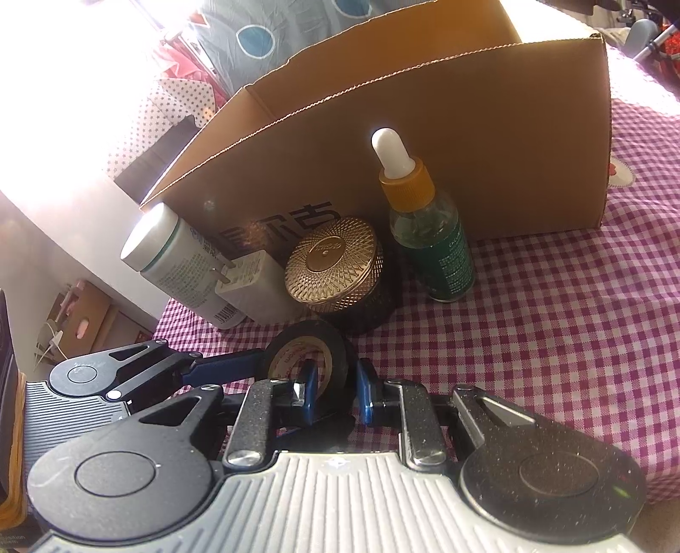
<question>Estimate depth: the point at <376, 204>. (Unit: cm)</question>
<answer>Approximately 16.8 cm</answer>
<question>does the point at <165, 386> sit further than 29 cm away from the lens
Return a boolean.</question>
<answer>False</answer>
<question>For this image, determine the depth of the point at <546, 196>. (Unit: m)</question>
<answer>Approximately 0.131 m</answer>
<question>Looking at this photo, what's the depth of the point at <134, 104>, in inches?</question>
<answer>Approximately 32.6 in</answer>
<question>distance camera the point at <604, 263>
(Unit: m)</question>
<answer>Approximately 0.121 m</answer>
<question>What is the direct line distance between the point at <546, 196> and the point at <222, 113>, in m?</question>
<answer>Approximately 0.285 m</answer>
